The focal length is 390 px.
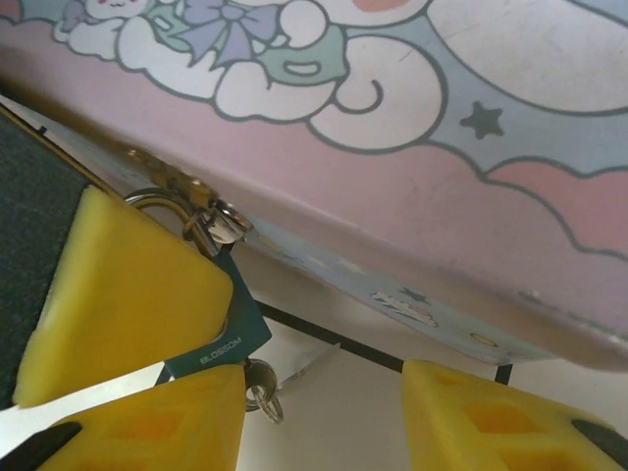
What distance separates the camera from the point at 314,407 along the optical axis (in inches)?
4.66

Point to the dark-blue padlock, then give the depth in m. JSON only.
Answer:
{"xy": [224, 339], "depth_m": 0.091}

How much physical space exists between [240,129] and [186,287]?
0.030 meters

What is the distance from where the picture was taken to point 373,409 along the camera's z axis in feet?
0.382

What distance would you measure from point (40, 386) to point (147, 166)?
0.041 meters

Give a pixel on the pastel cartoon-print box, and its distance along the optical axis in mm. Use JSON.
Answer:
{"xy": [392, 177], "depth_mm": 58}

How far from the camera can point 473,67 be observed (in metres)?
0.062

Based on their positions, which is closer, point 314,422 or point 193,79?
point 193,79

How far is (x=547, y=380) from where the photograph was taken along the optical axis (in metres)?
0.113

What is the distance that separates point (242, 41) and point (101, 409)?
7.1cm

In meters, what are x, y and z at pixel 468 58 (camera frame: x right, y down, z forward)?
(0.025, -0.029, 0.063)

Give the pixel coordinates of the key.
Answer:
(260, 379)

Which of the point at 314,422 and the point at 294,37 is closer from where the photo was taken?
the point at 294,37

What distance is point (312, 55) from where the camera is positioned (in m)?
0.066

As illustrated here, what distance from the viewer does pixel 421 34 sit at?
0.213 feet

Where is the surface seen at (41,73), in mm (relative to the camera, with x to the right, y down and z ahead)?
(-51, -31, 72)

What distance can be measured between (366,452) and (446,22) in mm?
111

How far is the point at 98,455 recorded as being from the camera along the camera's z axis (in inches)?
2.29

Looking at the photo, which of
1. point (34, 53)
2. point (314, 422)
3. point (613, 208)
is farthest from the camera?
point (314, 422)

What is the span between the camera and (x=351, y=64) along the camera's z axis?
0.213 feet
